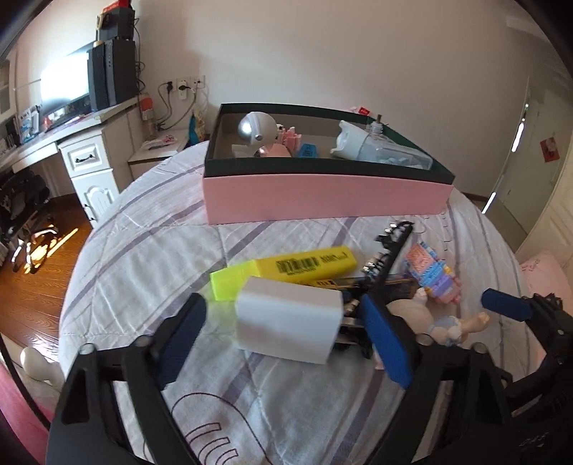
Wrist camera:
1. If you measured from the camera, would point (x=316, y=416) or point (x=170, y=158) be closer?
point (x=316, y=416)
2. If you measured from the camera, would point (x=100, y=260) or point (x=357, y=320) be closer?
point (x=357, y=320)
3. If you measured from the camera, would point (x=263, y=185) or point (x=408, y=334) be closer?
point (x=408, y=334)
4. Find the distance between point (x=170, y=158) and point (x=316, y=416). (in inches)
12.9
5. Find the depth of point (x=126, y=319). (in inches)
4.3
6. Based on this photo, what's the distance between point (x=126, y=319) and point (x=263, y=185), in inches?
5.5
7. What's the straight distance from point (x=357, y=320) over to point (x=408, y=334), in inches?
1.5
